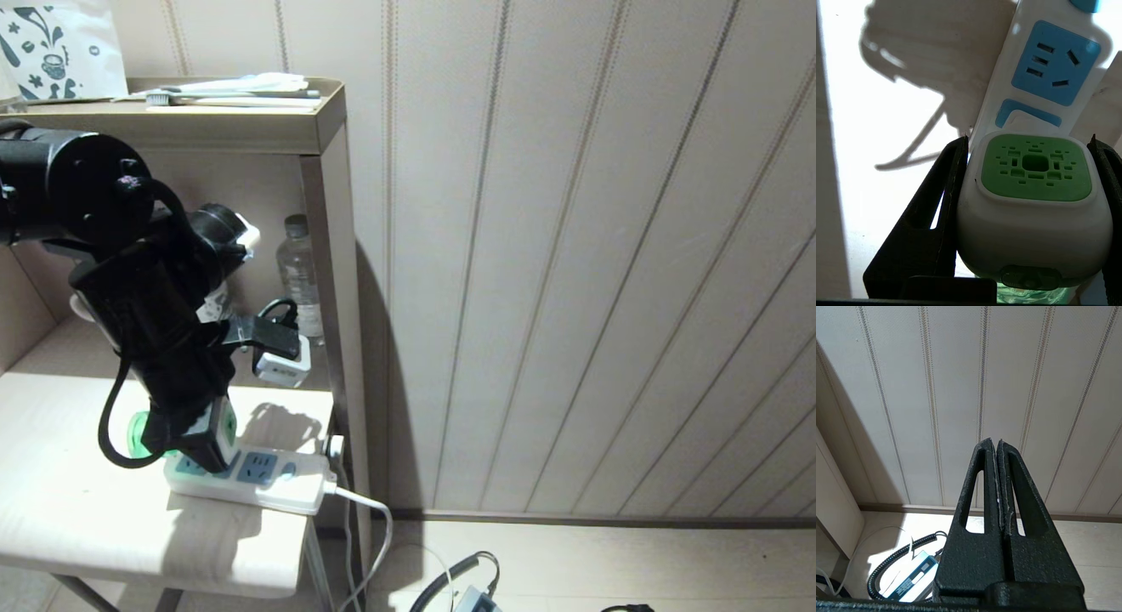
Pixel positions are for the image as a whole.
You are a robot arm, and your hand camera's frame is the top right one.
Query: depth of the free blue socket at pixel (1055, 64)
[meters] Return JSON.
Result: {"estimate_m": 0.160}
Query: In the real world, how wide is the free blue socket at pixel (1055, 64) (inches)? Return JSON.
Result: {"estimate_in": 1.6}
